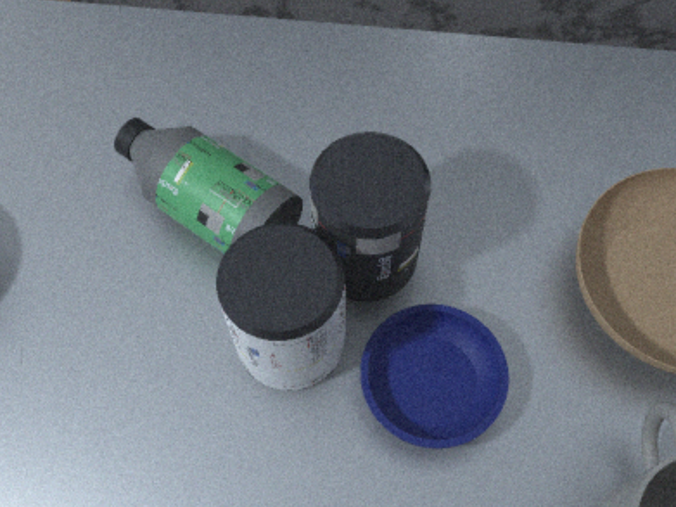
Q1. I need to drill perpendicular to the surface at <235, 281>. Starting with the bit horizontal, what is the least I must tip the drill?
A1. approx. 90°

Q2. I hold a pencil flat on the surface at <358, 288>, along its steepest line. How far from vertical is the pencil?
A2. approx. 0°

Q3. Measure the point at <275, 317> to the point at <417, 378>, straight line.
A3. approx. 13.6cm

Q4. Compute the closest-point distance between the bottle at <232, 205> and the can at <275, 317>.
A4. approx. 1.3cm

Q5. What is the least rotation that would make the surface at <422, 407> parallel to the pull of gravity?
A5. approx. 90°

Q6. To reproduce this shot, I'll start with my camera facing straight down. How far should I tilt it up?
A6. approx. 25°

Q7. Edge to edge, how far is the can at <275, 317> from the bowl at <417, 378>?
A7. approx. 1.5cm

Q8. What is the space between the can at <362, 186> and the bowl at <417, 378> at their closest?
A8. approx. 1.9cm

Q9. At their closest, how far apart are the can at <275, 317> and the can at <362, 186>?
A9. approx. 0.9cm

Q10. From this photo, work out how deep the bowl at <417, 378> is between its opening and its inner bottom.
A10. approx. 1.8cm

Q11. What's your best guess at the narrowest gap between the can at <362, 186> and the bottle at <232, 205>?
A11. approx. 1.5cm

